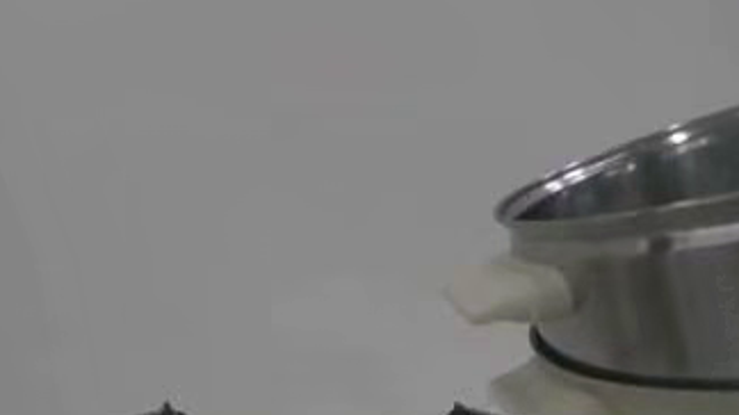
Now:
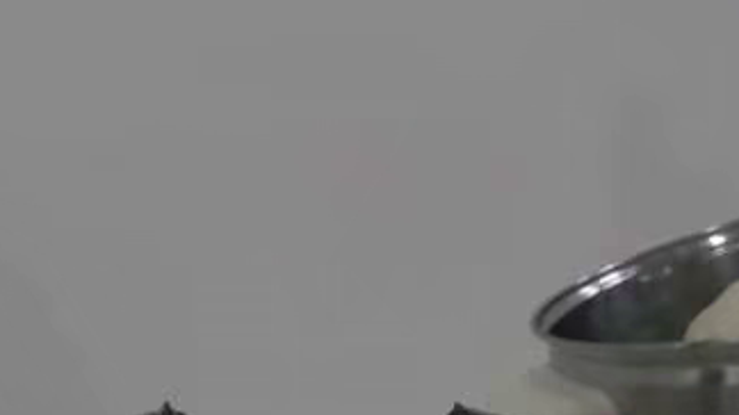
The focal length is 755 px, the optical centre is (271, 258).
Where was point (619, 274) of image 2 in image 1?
[583, 171]
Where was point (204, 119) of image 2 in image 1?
[178, 23]
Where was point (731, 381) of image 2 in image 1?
[676, 248]
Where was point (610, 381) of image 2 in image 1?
[565, 259]
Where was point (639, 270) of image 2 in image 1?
[603, 166]
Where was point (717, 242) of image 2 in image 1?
[679, 140]
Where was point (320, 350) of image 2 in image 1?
[295, 255]
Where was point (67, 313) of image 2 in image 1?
[45, 220]
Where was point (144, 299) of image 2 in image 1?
[122, 206]
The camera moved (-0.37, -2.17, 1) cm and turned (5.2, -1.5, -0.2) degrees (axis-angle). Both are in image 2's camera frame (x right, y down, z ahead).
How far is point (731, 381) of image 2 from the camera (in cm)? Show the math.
Same point in image 1: (676, 248)
Lens distortion: small
With the camera's turn undone = (676, 248) rotated by (-5.2, 1.5, 0.2) degrees = (703, 318)
Disparity in y = 318 - 381 = -63 px
Pixels from centre = 318 - 258 = 60 px
Depth = (focal length * move down - pixels from centre * move ahead) / disparity = (755 * (-2.17) - 60 * 1) / (-63) = (-1638.35 - 60) / (-63) = -1698.35 / (-63) = 27.0 cm
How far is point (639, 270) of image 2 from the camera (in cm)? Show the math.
Same point in image 1: (603, 166)
Lens distortion: small
With the camera's turn undone = (603, 166) rotated by (-5.2, 1.5, 0.2) degrees = (625, 235)
Disparity in y = 235 - 270 = -35 px
Pixels from centre = 235 - 258 = -23 px
Depth = (focal length * move down - pixels from centre * move ahead) / disparity = (755 * (-2.17) - (-23) * 1) / (-35) = (-1638.35 - (-23)) / (-35) = -1615.35 / (-35) = 46.2 cm
